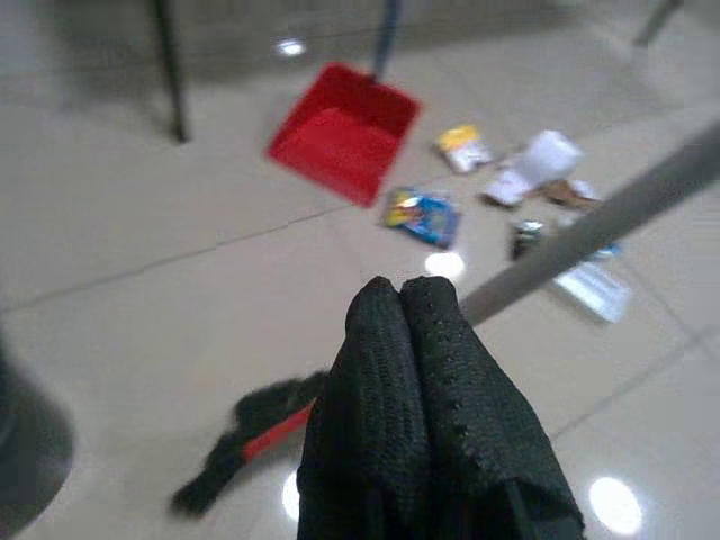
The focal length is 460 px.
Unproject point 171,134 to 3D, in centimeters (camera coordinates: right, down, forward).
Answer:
(-40.5, -28.0, 95.9)

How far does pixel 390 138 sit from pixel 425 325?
1047 mm

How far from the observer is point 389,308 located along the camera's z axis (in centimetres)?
7.6

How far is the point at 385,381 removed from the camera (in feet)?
0.203

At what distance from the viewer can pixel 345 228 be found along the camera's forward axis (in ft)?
3.037

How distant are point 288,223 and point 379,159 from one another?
0.277 meters

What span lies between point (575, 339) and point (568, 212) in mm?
335

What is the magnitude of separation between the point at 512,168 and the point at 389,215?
0.353m

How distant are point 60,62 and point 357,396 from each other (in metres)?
1.246

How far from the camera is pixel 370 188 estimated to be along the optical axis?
0.986 m

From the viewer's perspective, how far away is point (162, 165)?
2.996 ft

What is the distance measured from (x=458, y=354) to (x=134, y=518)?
0.704m

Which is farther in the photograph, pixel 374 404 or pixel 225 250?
pixel 225 250

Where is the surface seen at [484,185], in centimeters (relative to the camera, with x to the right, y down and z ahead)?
(28.6, -19.3, 107.3)

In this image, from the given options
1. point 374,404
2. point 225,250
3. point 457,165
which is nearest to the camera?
point 374,404

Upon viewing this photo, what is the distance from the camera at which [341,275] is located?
2.853ft

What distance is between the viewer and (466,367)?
2.57 inches

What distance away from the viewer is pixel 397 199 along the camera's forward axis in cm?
97.0

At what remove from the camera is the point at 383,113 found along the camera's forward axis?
1.048 metres

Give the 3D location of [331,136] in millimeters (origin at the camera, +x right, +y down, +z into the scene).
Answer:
(-73, -299, 1047)

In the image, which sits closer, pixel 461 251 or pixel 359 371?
pixel 359 371

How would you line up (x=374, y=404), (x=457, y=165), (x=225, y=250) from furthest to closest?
(x=457, y=165) → (x=225, y=250) → (x=374, y=404)

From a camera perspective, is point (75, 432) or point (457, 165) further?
point (457, 165)
